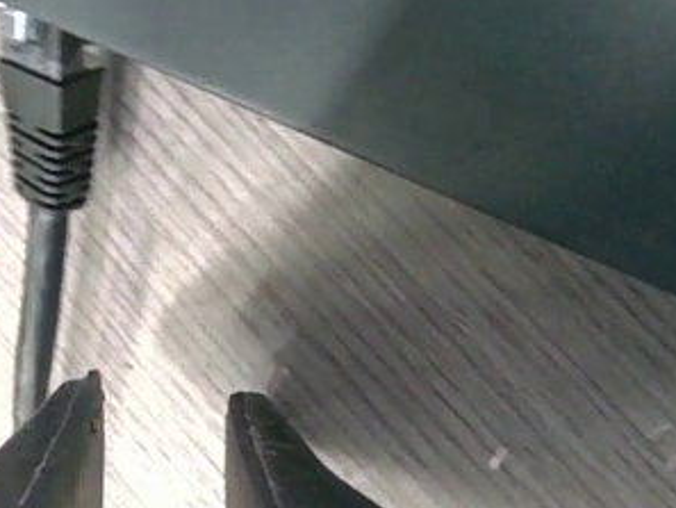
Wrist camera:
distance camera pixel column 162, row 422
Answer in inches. Approximately 6.6 inches
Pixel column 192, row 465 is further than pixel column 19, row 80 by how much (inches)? Approximately 1.4 inches
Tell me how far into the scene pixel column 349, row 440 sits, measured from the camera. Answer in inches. Approximately 5.6 inches
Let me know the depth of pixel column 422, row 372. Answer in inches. Approximately 5.2 inches
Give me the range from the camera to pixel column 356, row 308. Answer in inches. Approximately 5.3 inches
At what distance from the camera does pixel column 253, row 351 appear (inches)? Approximately 5.8 inches
